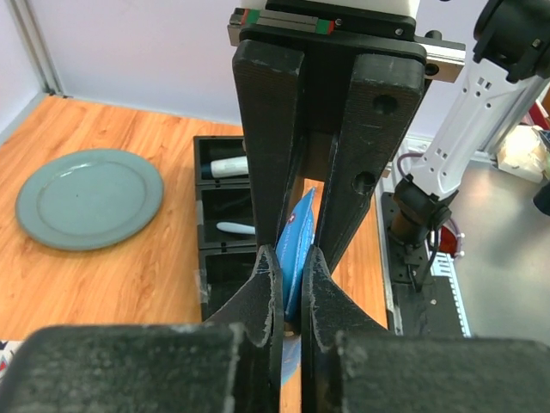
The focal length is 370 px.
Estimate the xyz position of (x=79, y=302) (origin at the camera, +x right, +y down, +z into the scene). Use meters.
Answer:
(-0.271, 0.133, 0.528)

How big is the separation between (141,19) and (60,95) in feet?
0.931

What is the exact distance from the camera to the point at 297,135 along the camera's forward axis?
5.54 inches

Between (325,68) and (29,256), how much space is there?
1.948 feet

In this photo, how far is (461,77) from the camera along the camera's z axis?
2.457 feet

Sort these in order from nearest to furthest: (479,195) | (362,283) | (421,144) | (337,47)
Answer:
(337,47) → (362,283) → (479,195) → (421,144)

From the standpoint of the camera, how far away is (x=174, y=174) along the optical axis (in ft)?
2.316

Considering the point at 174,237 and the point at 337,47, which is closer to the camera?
the point at 337,47

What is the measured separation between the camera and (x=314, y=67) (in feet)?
0.407

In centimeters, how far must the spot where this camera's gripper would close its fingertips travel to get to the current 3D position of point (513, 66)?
38.6

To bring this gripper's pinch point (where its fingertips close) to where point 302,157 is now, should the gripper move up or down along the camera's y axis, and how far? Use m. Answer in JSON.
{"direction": "up", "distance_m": 0.040}

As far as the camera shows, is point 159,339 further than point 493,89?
No

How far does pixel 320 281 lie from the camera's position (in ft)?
0.337

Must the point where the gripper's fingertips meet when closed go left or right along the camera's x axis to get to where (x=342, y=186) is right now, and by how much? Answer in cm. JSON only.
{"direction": "right", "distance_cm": 1.8}

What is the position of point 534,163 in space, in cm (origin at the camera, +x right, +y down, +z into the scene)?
(58.3, -9.8, 79.7)

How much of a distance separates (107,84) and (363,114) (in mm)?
871

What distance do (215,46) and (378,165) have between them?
72.2 cm

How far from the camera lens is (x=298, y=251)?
126 mm

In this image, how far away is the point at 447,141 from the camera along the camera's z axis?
481mm

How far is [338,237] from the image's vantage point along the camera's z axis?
14.7 centimetres

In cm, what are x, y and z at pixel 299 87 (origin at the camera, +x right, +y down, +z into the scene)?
(0.8, -3.9, 12.0)

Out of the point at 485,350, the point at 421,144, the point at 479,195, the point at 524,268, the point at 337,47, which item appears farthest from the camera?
the point at 421,144

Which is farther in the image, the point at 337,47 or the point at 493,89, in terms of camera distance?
the point at 493,89

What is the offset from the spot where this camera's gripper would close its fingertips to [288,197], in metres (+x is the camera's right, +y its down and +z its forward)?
(-0.002, -0.022, 0.000)

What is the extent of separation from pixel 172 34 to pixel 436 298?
698 millimetres

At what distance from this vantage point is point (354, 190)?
0.451 feet

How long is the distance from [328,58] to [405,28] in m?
0.026
